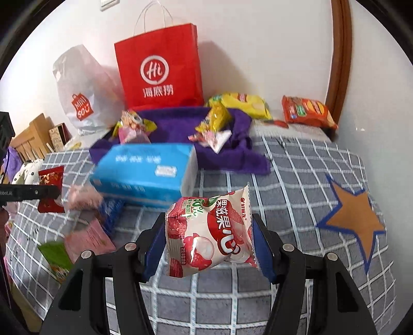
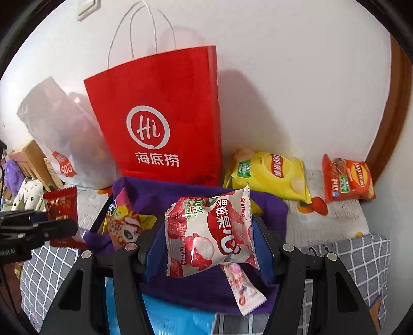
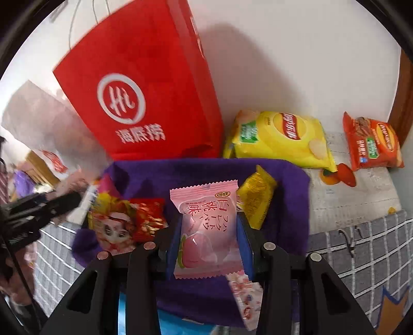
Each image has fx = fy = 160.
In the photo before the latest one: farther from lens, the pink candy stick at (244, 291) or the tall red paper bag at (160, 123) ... tall red paper bag
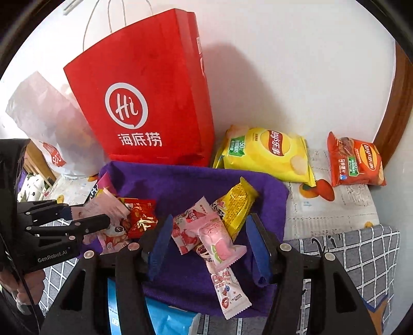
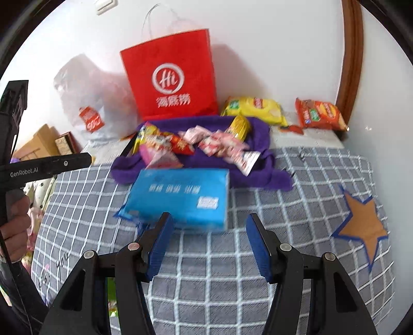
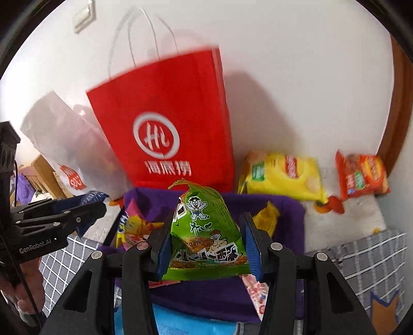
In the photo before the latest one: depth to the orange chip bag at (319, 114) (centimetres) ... 38.5
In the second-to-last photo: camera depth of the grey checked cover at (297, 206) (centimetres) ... 24.4
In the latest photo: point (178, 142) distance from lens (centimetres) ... 23.6
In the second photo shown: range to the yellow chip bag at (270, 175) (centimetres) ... 30.2
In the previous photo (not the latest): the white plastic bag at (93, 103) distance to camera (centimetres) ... 32.5
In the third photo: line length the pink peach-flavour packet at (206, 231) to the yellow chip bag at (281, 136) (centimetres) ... 19.2
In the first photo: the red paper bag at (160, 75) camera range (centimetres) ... 34.5
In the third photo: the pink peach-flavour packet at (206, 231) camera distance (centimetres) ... 10.5
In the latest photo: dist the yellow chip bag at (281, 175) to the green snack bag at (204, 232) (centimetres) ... 23.9
